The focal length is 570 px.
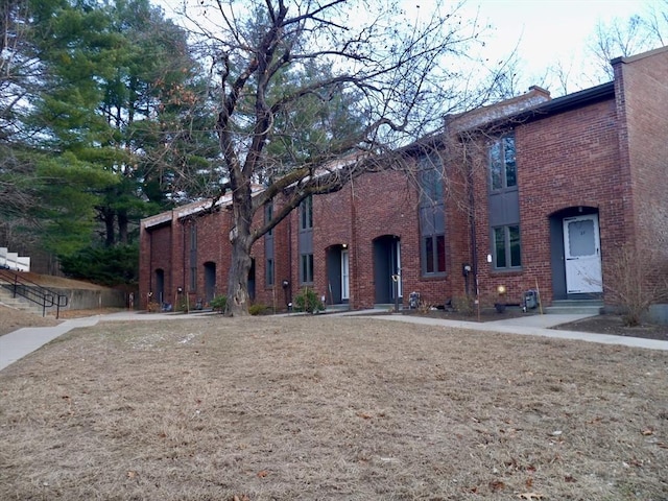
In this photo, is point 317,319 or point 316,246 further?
point 316,246

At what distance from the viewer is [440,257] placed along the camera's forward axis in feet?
56.9

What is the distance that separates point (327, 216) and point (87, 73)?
9.75m

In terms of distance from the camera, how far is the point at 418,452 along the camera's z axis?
14.6 ft

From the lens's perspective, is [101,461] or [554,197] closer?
[101,461]

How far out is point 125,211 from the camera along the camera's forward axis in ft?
120

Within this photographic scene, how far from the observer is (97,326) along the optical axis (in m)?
12.8

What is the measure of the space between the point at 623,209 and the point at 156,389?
11520 millimetres

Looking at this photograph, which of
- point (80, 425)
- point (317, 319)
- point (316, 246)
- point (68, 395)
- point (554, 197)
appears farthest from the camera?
point (316, 246)

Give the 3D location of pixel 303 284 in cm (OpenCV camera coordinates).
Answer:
(-122, 134, 2269)

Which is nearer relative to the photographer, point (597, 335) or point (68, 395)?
point (68, 395)

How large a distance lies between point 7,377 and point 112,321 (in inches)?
294

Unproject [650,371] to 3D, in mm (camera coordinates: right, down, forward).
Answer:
(3944, 1501, 7156)

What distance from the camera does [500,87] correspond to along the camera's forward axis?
11.3m

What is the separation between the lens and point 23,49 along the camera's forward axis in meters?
16.9

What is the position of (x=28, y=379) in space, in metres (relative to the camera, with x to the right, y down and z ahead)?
(-3.63, 1.53, 6.82)

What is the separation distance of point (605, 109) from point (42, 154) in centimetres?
1720

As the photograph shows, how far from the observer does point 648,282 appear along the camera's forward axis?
12.4m

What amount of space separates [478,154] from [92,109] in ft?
50.1

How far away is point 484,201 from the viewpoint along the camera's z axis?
16.5m

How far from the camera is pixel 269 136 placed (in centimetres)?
1245

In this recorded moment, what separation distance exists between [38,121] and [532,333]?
1668cm

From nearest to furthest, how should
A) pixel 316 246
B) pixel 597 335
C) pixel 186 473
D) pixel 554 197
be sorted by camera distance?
pixel 186 473, pixel 597 335, pixel 554 197, pixel 316 246
